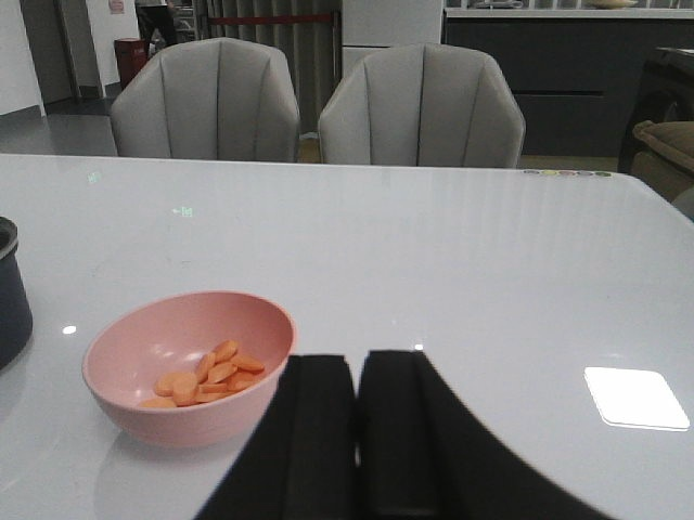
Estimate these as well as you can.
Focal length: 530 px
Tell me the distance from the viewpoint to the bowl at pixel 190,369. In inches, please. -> Approximately 15.5 inches
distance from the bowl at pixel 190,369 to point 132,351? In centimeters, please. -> Approximately 4.3 centimeters
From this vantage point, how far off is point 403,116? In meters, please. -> Approximately 1.177 meters
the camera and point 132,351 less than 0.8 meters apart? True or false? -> True
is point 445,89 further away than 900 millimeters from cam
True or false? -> True
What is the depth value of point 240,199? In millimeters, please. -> Approximately 761 millimeters
